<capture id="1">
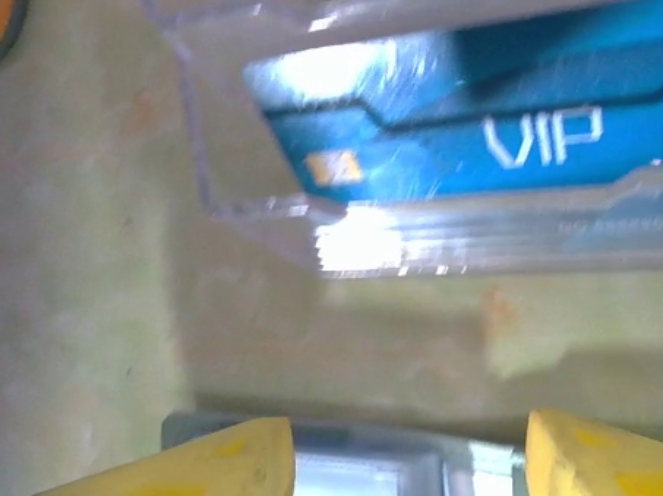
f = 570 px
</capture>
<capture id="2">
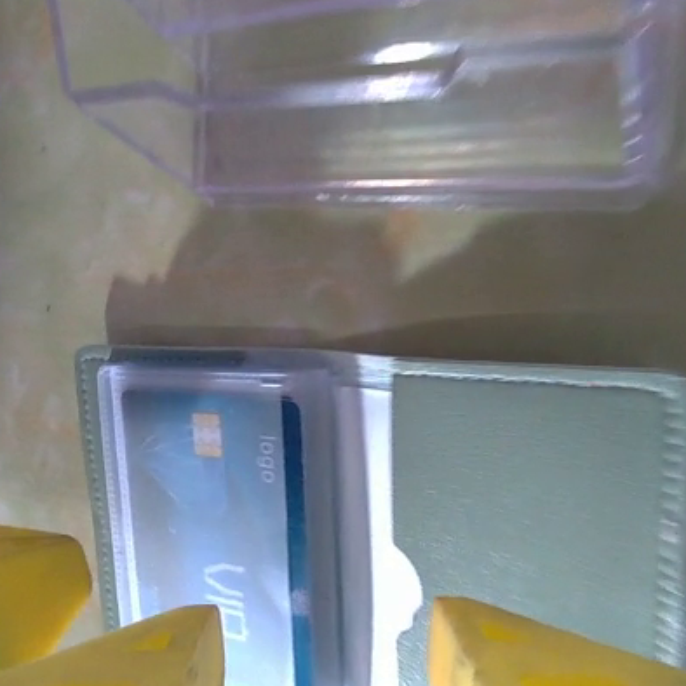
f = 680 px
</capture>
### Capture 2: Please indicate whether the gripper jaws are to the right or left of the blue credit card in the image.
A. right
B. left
A

